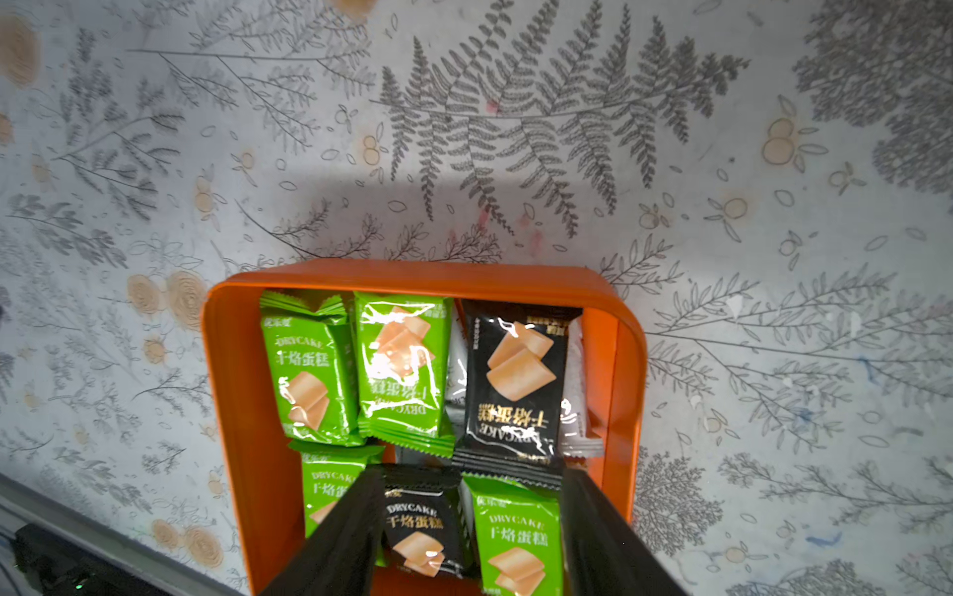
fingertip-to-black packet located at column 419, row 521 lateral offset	Left: 28mm.
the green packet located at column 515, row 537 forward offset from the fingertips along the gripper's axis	38mm.
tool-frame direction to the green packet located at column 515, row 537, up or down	Down.
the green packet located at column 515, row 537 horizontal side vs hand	Right.
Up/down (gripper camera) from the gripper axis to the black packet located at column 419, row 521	Down.
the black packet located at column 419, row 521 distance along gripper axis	45mm.
